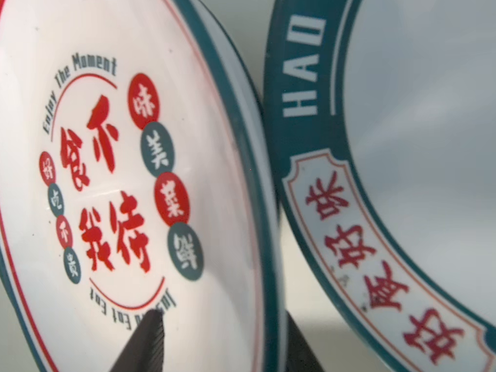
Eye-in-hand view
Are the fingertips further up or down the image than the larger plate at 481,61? Down.
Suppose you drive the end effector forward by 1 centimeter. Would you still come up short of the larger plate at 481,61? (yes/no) Yes.
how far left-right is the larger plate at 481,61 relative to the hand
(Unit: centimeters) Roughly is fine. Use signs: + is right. +8
